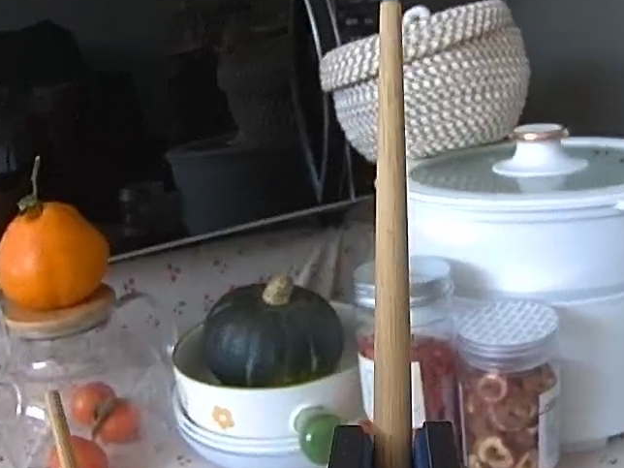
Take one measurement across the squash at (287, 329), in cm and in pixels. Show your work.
Actual size ~ 9.7 cm
Opposite edges: (204, 353), (337, 315)
Size in pixels = sqrt((337 - 204)**2 + (353 - 315)**2) = 138 px
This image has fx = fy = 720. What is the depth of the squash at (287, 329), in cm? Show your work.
Depth = focal length * actual size / size in pixels = 720 * 9.7 / 138 = 50.6 cm
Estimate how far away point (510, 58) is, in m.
0.556
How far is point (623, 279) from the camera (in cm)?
42.5
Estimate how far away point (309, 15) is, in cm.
64.7
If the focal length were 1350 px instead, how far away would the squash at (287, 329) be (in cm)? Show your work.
Depth = focal length * actual size / size in pixels = 1350 * 9.7 / 138 = 94.9 cm
